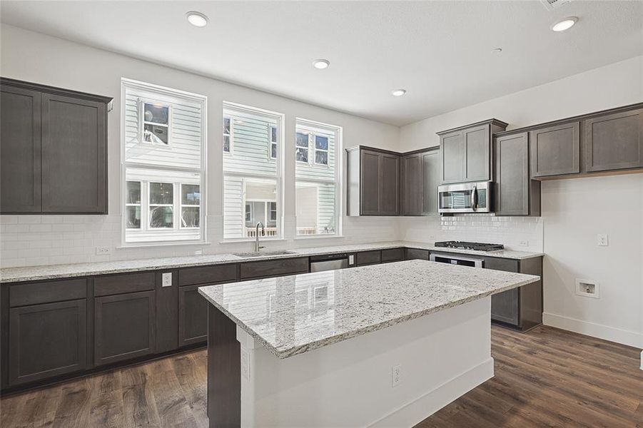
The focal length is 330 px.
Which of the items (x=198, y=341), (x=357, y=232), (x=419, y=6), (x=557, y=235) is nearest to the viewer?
(x=419, y=6)

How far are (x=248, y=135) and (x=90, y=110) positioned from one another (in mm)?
1777

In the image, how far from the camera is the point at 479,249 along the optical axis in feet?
13.8

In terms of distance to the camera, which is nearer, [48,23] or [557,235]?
[48,23]

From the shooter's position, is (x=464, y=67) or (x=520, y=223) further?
(x=520, y=223)

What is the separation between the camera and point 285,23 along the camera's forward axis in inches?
110

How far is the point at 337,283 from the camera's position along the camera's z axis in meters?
2.17

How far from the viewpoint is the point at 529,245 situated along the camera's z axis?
13.8ft

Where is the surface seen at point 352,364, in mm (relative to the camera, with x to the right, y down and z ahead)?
(161, 793, 1723)

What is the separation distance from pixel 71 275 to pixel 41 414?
0.96 metres

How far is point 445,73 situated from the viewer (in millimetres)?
3756

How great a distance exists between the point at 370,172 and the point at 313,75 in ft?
6.02

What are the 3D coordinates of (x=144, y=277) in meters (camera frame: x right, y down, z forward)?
(-1.61, 0.57, 2.98)

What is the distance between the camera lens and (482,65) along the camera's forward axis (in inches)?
141

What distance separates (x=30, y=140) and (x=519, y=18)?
413cm

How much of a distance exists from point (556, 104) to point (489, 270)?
270cm

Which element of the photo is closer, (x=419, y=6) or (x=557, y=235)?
(x=419, y=6)

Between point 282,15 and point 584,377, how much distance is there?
3.89 metres

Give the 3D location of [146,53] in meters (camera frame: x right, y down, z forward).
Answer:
(-1.77, -1.63, 3.31)

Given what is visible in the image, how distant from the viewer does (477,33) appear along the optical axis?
2.92 m

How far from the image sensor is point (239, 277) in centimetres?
347

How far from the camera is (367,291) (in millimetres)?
1952

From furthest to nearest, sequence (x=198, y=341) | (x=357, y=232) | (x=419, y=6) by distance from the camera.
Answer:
(x=357, y=232)
(x=198, y=341)
(x=419, y=6)
